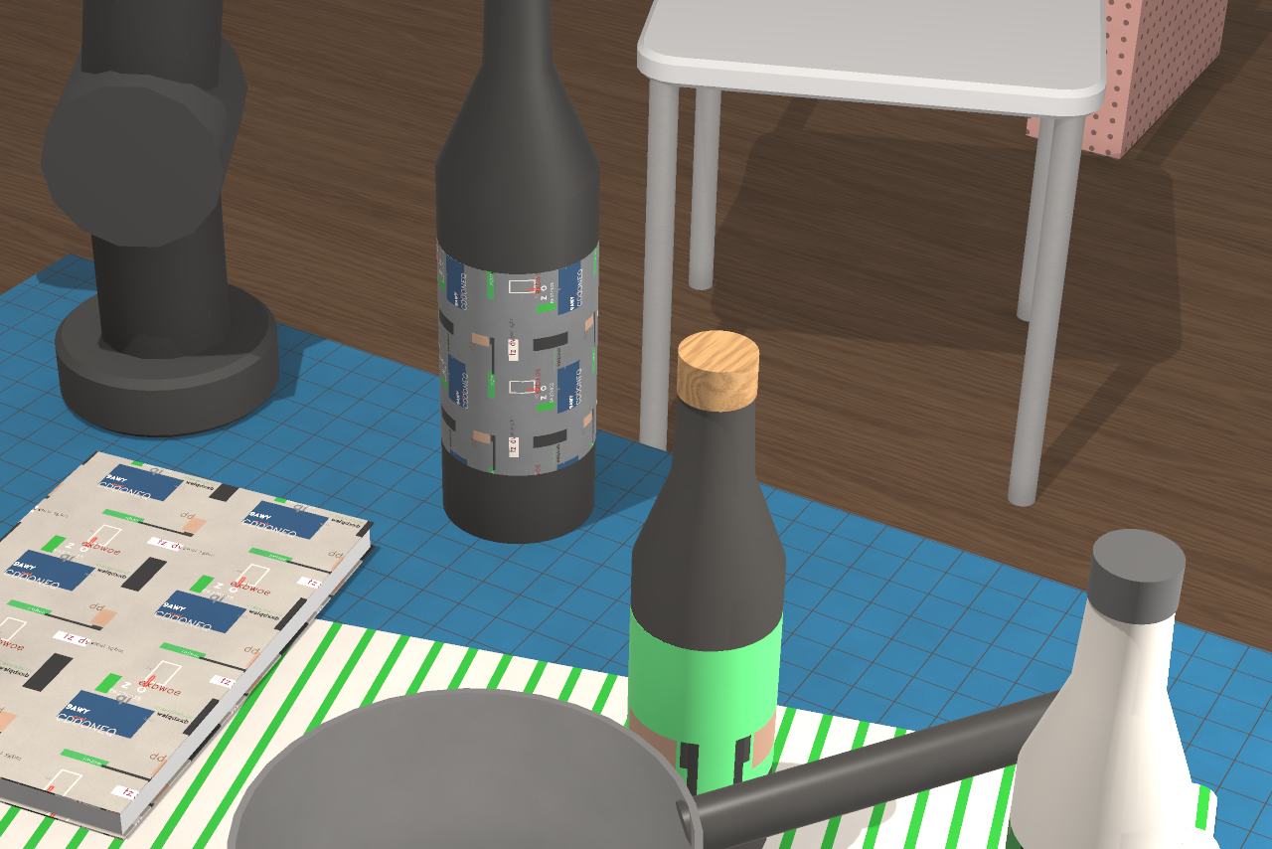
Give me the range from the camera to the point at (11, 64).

Depth: 132.3 in.

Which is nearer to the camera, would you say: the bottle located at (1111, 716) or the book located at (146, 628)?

The bottle, I think.

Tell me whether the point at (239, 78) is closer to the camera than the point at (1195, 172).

yes

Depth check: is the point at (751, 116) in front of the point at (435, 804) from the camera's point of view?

no

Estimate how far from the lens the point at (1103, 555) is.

Around 31.8 in.

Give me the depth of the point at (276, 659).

44.2 in or so.

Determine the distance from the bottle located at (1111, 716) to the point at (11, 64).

It's about 109.8 in.

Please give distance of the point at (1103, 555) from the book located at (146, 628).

About 19.2 in, straight-line.

